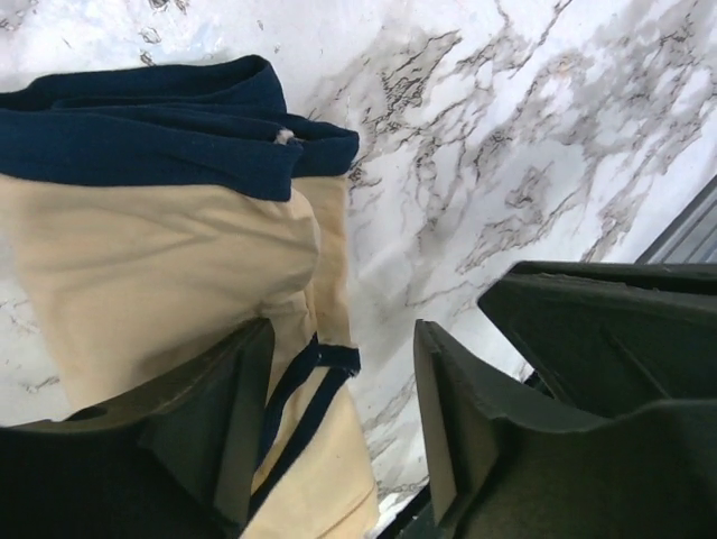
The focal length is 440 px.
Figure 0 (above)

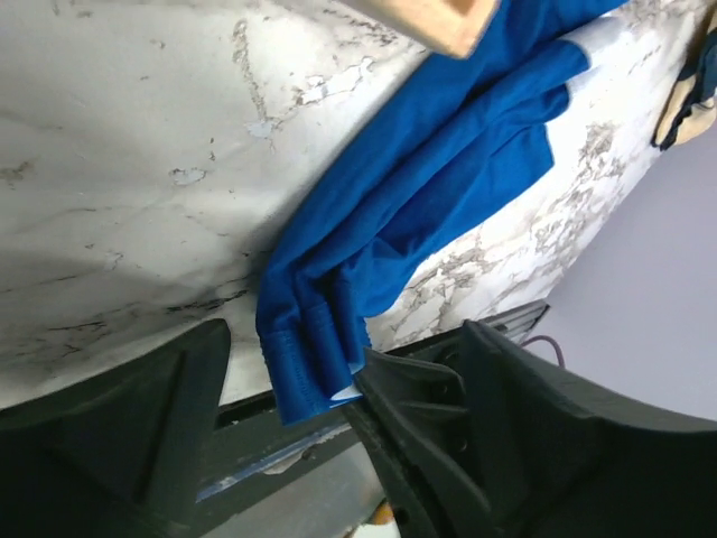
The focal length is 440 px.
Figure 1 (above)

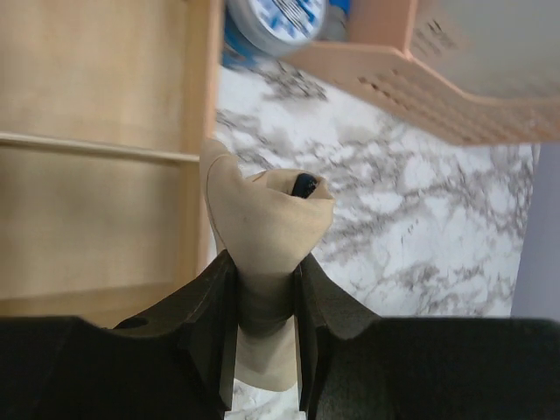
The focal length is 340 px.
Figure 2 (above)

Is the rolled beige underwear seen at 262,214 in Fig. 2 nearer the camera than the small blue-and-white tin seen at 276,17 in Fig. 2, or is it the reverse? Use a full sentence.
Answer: Looking at the rolled beige underwear seen at 262,214 in Fig. 2 and the small blue-and-white tin seen at 276,17 in Fig. 2, the camera sits closer to the rolled beige underwear.
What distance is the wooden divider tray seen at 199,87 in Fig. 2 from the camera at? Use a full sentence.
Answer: Seen from the camera, the wooden divider tray seen at 199,87 in Fig. 2 lies at a depth of 21.6 centimetres.
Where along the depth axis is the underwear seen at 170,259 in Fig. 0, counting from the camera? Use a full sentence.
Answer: The distance between the lens and the underwear seen at 170,259 in Fig. 0 is 11.0 centimetres.
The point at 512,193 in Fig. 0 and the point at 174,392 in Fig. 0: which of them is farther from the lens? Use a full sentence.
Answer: Measured from the camera, the farther of the point at 512,193 in Fig. 0 and the point at 174,392 in Fig. 0 is the point at 512,193 in Fig. 0.
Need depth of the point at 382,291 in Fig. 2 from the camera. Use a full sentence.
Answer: As far as I can tell, the point at 382,291 in Fig. 2 is 41.3 centimetres from the camera.
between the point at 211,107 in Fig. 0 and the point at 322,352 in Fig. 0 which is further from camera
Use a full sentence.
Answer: Between the point at 322,352 in Fig. 0 and the point at 211,107 in Fig. 0, the one that lies farther from the camera is the point at 322,352 in Fig. 0.
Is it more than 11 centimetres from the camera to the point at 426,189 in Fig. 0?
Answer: yes
